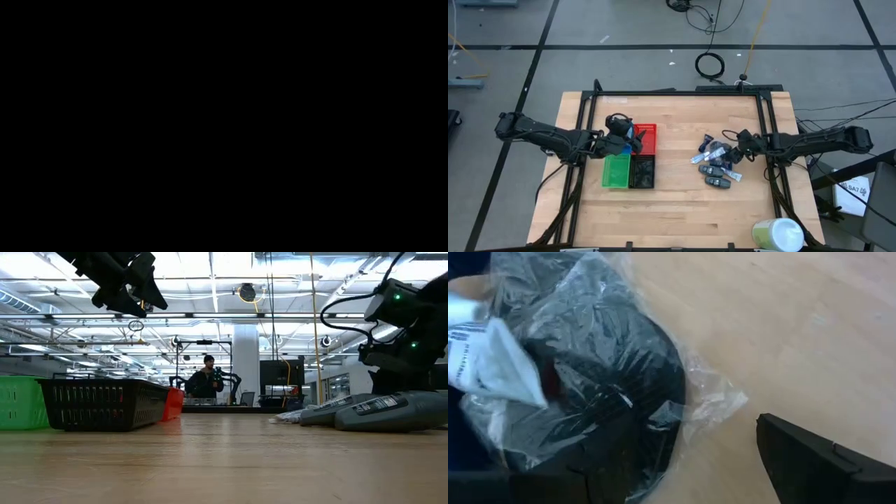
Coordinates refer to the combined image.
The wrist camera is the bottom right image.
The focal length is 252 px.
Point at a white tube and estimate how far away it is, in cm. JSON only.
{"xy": [480, 354], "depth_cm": 11.2}
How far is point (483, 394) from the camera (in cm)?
11.4
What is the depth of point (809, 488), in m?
0.071
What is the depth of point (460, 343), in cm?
11.3
